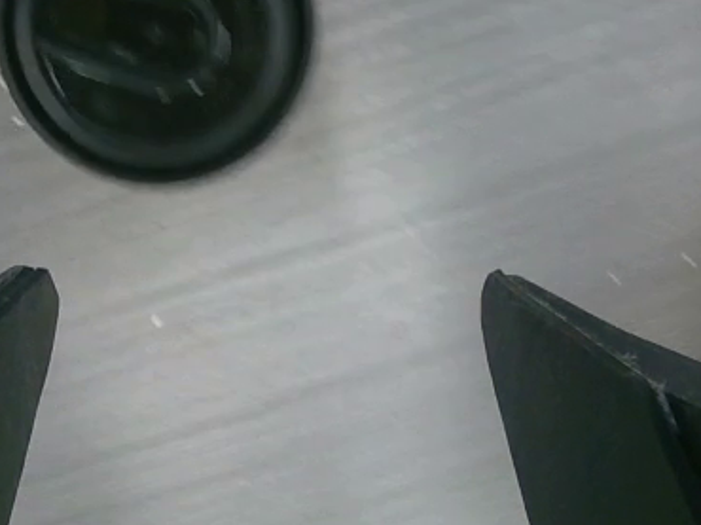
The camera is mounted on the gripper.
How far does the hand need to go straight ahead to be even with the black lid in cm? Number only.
7.7
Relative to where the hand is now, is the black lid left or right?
left
